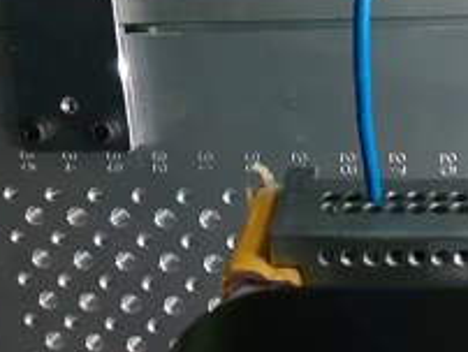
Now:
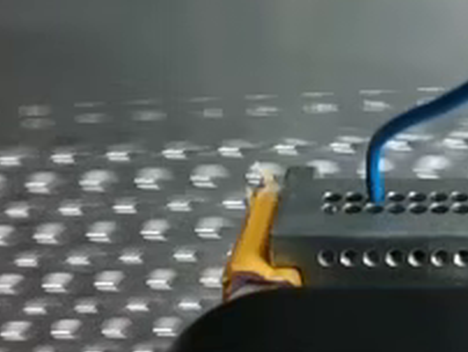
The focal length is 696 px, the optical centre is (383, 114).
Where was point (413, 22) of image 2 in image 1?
out of view
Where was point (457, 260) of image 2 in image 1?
moved
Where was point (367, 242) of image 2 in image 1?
moved
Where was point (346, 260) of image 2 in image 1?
moved
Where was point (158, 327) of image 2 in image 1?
out of view
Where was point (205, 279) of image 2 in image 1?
out of view
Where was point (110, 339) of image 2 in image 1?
out of view
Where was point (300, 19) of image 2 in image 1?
out of view
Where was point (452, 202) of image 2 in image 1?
on the gripper
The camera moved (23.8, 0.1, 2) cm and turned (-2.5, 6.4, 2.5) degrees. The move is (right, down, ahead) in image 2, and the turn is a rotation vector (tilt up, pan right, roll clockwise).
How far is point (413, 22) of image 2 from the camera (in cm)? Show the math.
Match in image 1: out of view, so can't triangulate
Estimated depth ≈ 23.1 cm
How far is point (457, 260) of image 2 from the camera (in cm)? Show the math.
Match in image 1: it moved, so can't triangulate
Estimated depth ≈ 11.2 cm
